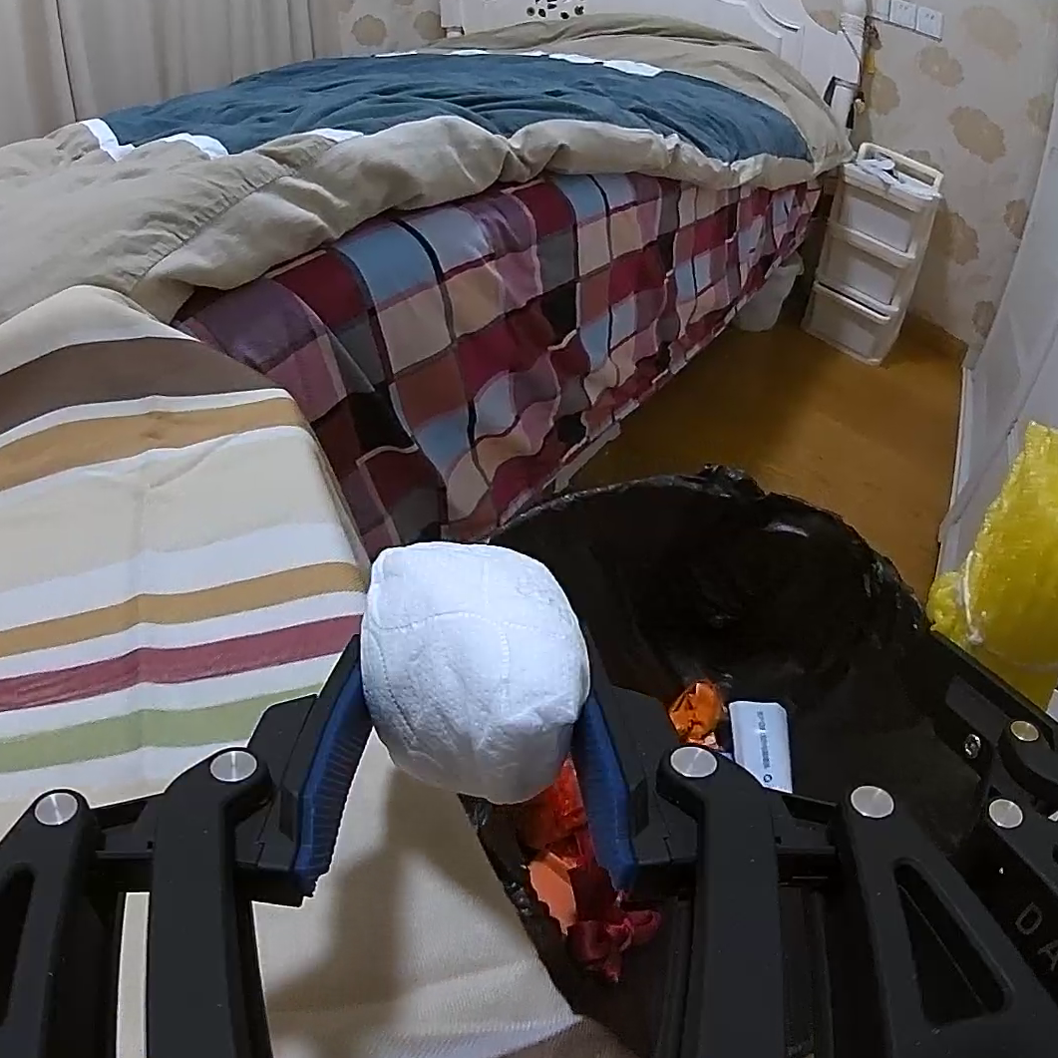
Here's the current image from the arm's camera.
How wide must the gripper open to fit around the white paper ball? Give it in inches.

1.5 inches

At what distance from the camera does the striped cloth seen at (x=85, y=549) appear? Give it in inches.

7.2 inches

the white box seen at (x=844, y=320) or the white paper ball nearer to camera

the white paper ball

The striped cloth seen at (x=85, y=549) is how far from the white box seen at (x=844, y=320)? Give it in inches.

70.1 inches

